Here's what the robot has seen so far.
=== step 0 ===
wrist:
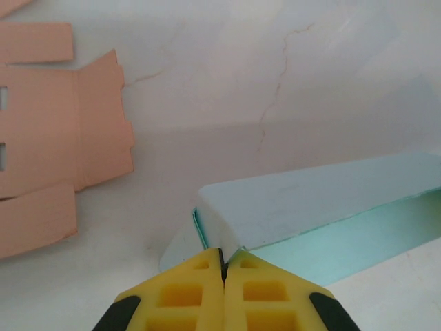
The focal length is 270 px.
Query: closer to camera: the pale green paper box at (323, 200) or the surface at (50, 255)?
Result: the pale green paper box at (323, 200)
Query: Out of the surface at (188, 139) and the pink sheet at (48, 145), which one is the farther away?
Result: the surface at (188, 139)
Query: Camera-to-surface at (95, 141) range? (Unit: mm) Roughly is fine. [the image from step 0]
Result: about 186 mm
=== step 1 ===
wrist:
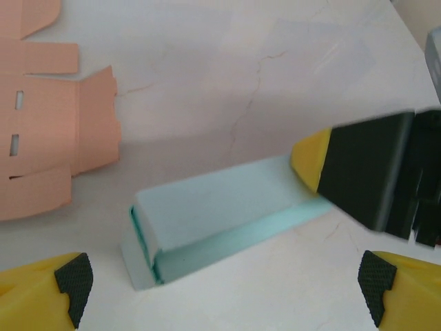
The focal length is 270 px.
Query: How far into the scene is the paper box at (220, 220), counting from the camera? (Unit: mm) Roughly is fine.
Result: about 134 mm
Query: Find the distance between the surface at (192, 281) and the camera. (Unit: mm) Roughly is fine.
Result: about 228 mm
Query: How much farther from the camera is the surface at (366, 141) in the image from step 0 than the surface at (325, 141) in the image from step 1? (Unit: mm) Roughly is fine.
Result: 161 mm
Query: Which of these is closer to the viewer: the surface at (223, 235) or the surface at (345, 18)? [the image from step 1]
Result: the surface at (223, 235)
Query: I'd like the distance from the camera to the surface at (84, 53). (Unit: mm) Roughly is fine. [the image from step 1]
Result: about 276 mm
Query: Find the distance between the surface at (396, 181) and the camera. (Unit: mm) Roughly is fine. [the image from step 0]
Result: about 126 mm
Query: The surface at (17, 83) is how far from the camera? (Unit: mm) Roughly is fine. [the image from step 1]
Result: about 237 mm
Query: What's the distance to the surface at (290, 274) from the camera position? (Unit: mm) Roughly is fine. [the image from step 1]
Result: about 264 mm
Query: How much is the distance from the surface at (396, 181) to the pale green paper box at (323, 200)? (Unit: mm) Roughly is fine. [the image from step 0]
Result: about 47 mm
